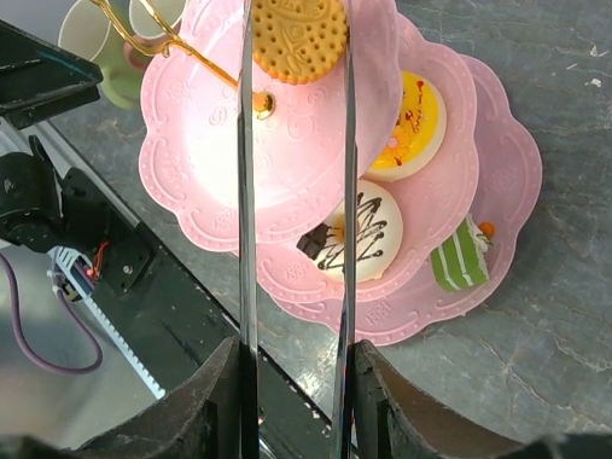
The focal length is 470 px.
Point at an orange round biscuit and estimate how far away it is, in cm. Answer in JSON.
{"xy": [301, 36], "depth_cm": 21.4}
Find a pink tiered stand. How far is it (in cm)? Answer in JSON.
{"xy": [204, 145], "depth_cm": 25.7}
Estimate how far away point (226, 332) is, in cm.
49.2
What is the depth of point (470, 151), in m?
0.281
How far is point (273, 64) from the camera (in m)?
0.220
